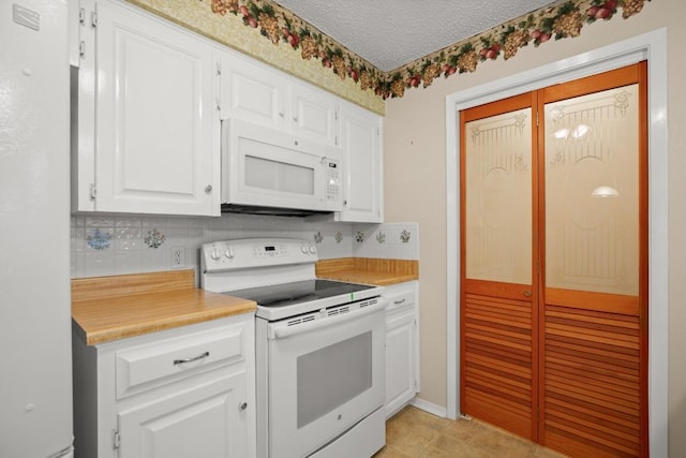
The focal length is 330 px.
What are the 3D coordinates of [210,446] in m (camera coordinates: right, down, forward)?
(-0.49, 0.81, 1.24)

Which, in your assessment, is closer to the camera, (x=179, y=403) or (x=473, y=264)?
(x=179, y=403)

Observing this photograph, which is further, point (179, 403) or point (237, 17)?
point (237, 17)

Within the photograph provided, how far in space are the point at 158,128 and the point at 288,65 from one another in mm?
847

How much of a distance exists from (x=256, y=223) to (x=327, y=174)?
0.55m

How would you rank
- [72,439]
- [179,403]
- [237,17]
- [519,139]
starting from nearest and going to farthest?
[72,439]
[179,403]
[237,17]
[519,139]

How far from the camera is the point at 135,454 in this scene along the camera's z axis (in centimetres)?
107

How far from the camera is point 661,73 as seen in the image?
1547mm

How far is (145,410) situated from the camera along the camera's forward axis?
109 centimetres

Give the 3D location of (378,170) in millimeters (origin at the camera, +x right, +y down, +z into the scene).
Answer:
(279, -457, 2598)

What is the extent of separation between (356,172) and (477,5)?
1.18 metres

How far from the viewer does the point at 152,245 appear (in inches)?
65.5

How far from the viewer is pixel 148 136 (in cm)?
139

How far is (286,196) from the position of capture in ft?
6.07

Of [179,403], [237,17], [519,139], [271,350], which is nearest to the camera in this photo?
[179,403]

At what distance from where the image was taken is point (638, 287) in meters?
1.66

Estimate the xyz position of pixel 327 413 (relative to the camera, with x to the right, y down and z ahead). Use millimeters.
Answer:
(-74, 872, 1584)

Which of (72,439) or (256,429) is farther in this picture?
(256,429)

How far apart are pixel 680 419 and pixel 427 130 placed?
2.01m

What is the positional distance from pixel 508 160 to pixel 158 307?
6.73 feet

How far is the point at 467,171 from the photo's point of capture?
2.26 metres

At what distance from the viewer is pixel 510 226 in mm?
2074

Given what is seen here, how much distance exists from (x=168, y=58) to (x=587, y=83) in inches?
82.4
